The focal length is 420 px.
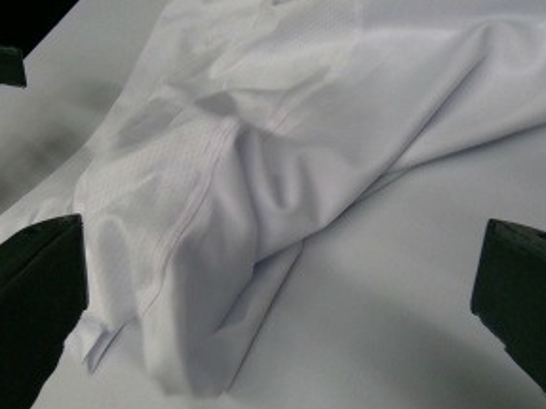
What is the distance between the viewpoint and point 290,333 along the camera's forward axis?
15.3 cm

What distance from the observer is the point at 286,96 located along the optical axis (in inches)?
8.76

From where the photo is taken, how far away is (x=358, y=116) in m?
0.195

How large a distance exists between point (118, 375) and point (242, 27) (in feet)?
0.744

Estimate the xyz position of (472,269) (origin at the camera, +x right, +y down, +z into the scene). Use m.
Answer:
(0.064, 0.021, 0.140)

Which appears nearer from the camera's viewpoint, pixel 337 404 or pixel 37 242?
pixel 37 242

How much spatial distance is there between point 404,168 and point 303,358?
0.275 ft

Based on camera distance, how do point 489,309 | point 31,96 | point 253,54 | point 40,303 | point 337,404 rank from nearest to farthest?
point 40,303
point 489,309
point 337,404
point 253,54
point 31,96

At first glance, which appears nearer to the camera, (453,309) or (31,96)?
(453,309)

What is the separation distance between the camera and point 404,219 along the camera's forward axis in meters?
0.159

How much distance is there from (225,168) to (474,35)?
0.130 metres

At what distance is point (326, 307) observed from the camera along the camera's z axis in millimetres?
153

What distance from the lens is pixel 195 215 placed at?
0.144 m

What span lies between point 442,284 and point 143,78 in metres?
0.252

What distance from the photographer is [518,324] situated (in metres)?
0.082

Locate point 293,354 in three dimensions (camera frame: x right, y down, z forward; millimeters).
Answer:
(7, 53, 149)

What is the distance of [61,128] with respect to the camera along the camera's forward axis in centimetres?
32.3

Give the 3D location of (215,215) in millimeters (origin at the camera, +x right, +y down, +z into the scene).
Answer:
(-21, 4, 149)

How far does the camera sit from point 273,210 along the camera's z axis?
6.86 inches

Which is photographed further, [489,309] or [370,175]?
[370,175]

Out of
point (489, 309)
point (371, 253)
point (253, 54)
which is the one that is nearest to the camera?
point (489, 309)

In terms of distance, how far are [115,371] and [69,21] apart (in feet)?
1.414

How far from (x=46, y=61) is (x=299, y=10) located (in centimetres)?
30.5
